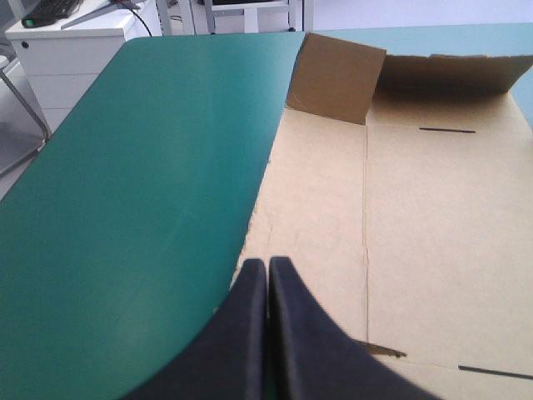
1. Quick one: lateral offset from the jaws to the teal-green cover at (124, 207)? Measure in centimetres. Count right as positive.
-13.2
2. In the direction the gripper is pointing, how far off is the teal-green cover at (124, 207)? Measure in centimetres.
26.1
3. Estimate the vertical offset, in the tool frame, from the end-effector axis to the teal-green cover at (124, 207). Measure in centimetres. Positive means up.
-9.4
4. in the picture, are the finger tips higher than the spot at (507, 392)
yes
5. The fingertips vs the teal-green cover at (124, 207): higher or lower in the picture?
lower
